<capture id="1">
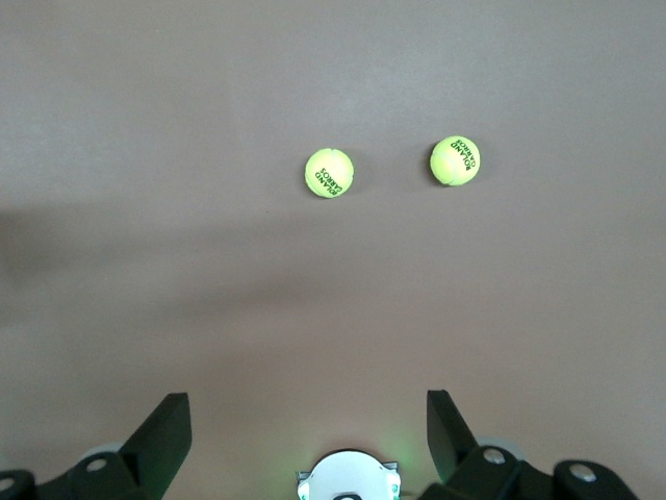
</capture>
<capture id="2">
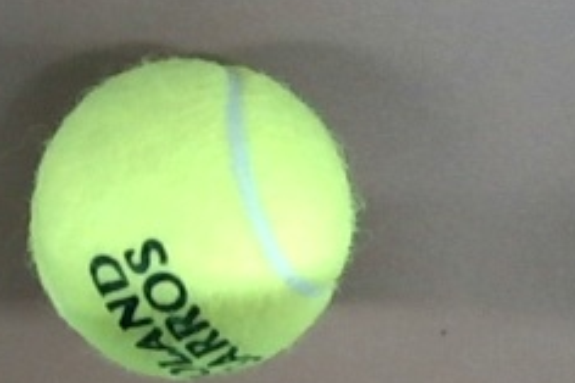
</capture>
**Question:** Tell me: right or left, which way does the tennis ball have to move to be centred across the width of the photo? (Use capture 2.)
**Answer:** right

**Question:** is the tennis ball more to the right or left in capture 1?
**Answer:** right

